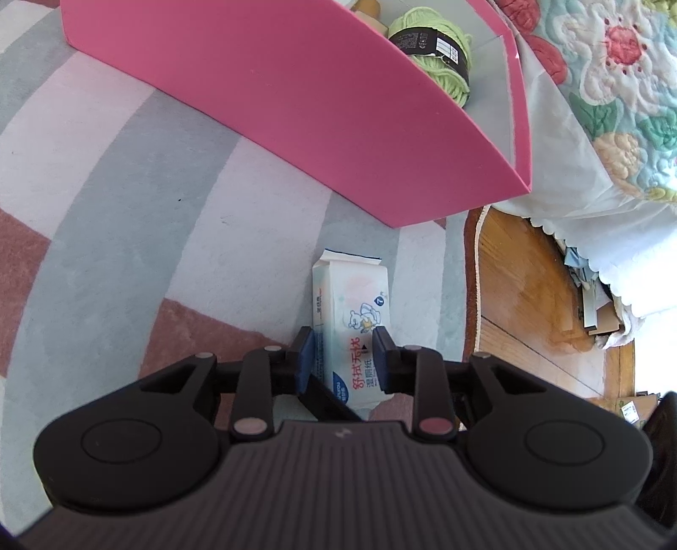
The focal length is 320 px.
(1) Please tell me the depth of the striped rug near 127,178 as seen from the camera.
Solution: ~12.5 centimeters
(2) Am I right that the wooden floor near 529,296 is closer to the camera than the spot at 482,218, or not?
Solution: no
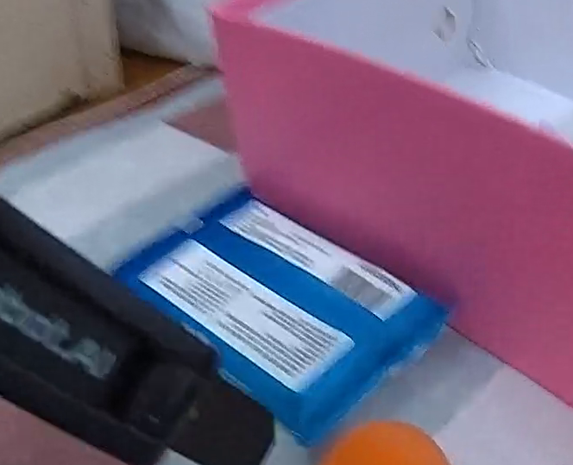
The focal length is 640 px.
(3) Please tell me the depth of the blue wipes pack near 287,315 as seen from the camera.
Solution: ~23.6 centimeters
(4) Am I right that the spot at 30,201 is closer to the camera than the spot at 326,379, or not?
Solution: no
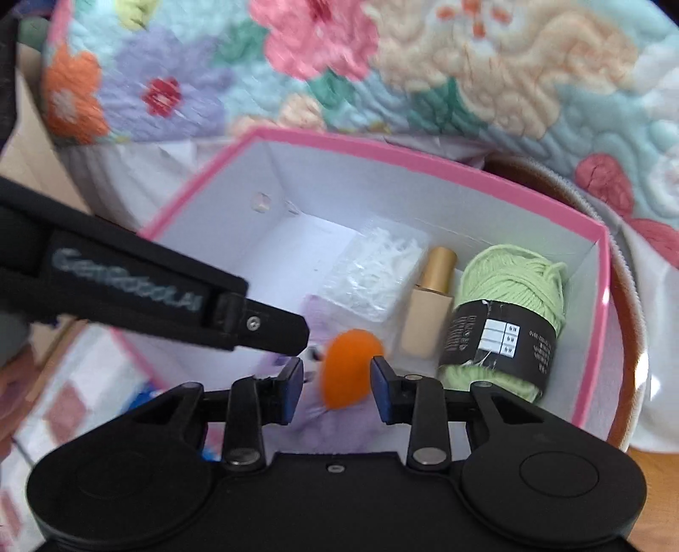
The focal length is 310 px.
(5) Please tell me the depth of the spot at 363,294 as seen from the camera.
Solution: ~23.7 centimeters
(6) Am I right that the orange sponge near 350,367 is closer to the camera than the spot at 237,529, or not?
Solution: no
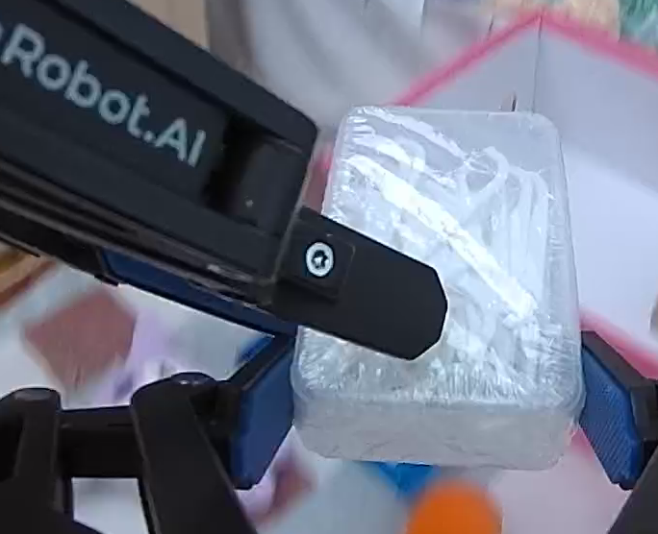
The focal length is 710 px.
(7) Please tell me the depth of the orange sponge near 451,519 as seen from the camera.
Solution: ~29.8 centimeters
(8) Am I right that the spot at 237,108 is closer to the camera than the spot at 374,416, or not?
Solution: yes
